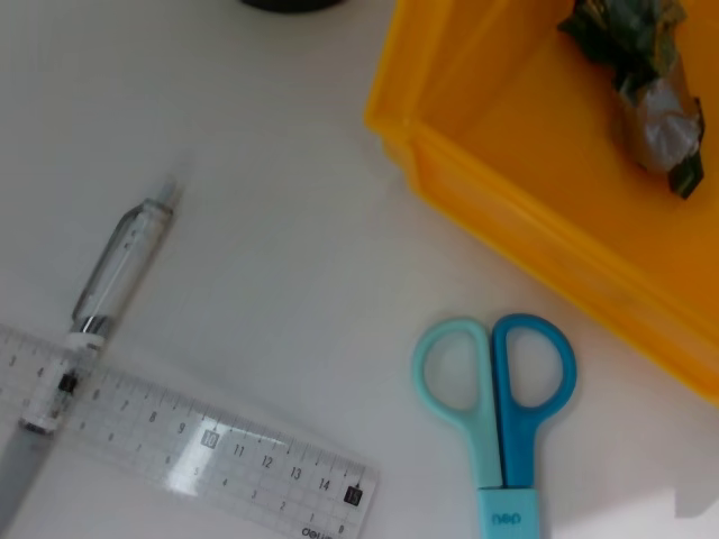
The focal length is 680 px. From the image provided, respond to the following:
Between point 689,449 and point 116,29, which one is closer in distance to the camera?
point 689,449

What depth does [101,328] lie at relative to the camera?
23.2 centimetres

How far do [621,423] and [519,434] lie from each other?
3.4cm

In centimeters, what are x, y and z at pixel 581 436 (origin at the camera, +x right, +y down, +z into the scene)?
(6.8, 5.3, 21.9)

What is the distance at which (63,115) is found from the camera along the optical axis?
257mm

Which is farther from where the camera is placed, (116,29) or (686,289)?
(116,29)

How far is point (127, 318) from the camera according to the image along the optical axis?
0.778ft

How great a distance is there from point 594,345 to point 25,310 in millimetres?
195

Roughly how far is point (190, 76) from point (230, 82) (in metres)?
0.016

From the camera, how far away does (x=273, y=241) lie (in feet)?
0.789

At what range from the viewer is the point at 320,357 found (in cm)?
23.0

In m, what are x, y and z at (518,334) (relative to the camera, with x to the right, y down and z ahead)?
(0.051, 0.021, 0.228)

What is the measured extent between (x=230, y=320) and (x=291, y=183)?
0.054m

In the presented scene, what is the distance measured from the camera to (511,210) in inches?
6.97

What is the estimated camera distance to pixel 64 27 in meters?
0.265

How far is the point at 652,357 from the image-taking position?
0.652 feet

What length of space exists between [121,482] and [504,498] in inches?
4.80

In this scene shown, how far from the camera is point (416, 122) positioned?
18.2 centimetres

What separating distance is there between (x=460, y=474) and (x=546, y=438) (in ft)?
0.099

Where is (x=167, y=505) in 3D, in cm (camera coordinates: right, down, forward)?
(-6.4, 7.5, 22.0)
